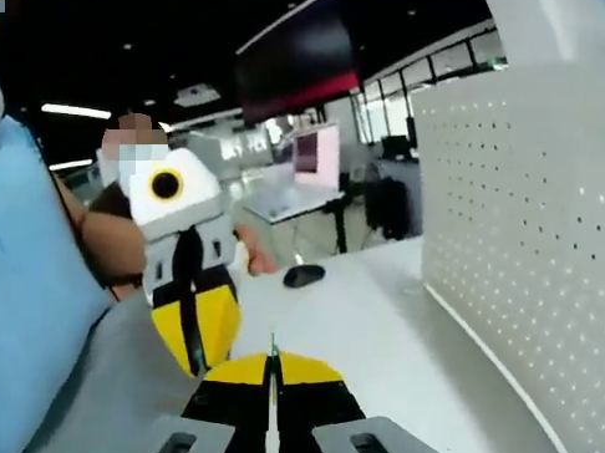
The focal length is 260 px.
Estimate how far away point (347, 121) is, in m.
4.905
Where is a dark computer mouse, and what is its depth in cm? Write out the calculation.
Location: (299, 276)
Edges: (284, 276), (323, 276)
Size in pixels = 323 − 284 = 39 px
Physical size ≈ 8.7 cm
Depth = focal length × physical size ÷ size in pixels = 260 × 8.7 ÷ 39 = 58.0 cm
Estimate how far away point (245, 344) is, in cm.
42.6
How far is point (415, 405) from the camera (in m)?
0.237
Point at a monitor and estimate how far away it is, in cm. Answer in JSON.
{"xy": [296, 65], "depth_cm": 70.8}
